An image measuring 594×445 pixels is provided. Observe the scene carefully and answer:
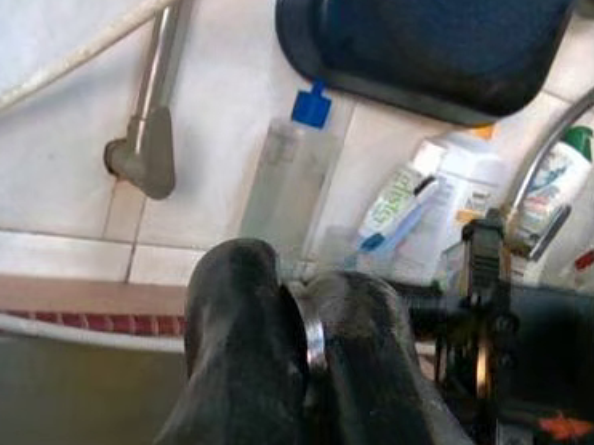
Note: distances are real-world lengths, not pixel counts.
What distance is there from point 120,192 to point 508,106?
383mm

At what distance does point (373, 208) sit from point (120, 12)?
0.306 m

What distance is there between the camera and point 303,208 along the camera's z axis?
1.835 ft

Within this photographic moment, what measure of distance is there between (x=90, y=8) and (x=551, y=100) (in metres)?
0.532

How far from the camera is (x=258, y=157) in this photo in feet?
1.946

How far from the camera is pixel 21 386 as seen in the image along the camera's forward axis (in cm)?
42.1

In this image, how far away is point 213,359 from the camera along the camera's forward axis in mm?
70

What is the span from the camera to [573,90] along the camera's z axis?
78.0 cm

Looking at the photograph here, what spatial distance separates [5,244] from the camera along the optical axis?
0.476 metres

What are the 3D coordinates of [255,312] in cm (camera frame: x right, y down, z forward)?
(-0.5, 1.1, 7.8)

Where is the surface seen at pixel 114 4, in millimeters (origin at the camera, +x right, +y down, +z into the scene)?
(-136, -162, 477)

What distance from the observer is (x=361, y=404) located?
0.213ft

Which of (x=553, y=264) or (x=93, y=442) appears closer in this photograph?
(x=93, y=442)

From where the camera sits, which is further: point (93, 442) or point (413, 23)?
point (413, 23)

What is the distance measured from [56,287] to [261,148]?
222mm

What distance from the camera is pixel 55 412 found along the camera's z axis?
44.2cm

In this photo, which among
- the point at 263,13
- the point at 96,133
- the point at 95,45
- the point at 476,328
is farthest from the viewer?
the point at 263,13

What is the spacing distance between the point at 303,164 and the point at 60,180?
0.652ft

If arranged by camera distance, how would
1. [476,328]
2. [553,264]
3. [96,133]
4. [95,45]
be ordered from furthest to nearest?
[553,264] → [96,133] → [95,45] → [476,328]

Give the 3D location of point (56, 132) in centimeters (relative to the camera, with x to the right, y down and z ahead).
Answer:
(-18.2, -6.8, 47.6)

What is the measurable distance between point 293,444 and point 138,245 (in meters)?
0.506

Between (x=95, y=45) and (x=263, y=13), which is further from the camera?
(x=263, y=13)

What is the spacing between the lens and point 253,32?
1.820ft
